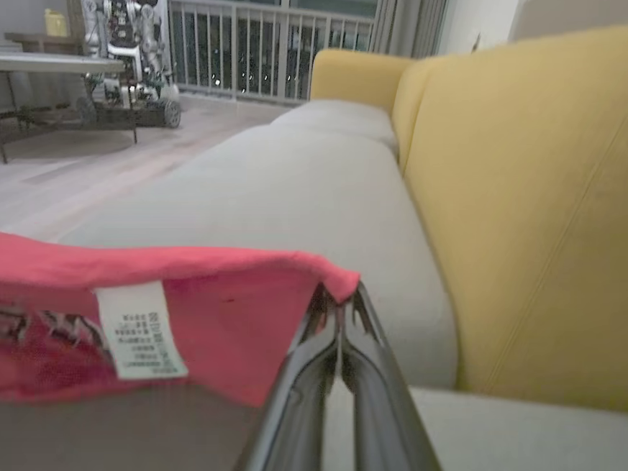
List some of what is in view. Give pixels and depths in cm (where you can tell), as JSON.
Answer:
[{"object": "white care label", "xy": [139, 330]}, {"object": "seat", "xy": [305, 193], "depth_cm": 72.6}, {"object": "low table", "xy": [31, 65], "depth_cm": 161.5}]

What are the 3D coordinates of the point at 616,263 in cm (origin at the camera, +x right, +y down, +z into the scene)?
(25.8, 2.4, 28.5)

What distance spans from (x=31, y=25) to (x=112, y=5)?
78.2cm

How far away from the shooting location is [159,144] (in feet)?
7.322

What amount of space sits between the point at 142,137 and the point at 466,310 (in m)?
2.371

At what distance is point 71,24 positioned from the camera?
8.479ft

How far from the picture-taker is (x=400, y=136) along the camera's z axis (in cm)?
162.7

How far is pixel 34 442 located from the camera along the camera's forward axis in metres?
0.241

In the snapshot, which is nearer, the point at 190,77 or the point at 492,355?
the point at 492,355

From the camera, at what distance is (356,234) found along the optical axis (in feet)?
1.957

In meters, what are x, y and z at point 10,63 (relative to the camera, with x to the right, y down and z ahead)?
(-1.346, -0.763, 1.580)

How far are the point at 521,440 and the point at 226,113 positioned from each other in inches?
135.32

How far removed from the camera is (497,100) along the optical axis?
1.691 ft

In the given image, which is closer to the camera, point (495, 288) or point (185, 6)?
point (495, 288)

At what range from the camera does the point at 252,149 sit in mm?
985

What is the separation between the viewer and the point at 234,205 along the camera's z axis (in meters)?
0.635

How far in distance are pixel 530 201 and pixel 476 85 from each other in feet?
1.321
